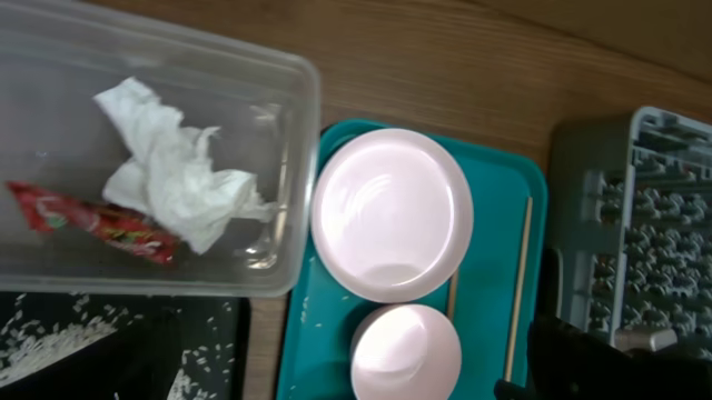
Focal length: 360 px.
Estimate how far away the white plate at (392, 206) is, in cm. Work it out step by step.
Physical span ≈ 18.6 cm
Edge pixels: (392, 129), (392, 301)
Span in the image = 301 − 129 = 172 px
Distance from the camera = focal length × physical span / span in the image = 360 × 18.6 / 172 = 38.9 cm
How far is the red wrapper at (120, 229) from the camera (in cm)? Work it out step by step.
Physical span ≈ 13.0 cm
Edge pixels: (19, 203), (176, 244)
Span in the image = √((176 − 19)² + (244 − 203)²) = 162 px
Distance from the camera = focal length × physical span / span in the image = 360 × 13.0 / 162 = 28.9 cm
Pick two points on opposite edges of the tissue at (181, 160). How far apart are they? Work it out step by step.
Physical span ≈ 9.1 cm
Edge pixels: (149, 215), (200, 129)
Span in the image = √((200 − 149)² + (215 − 129)²) = 100 px
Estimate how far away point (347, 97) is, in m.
0.396
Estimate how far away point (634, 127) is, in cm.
38.6
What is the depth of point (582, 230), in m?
0.419
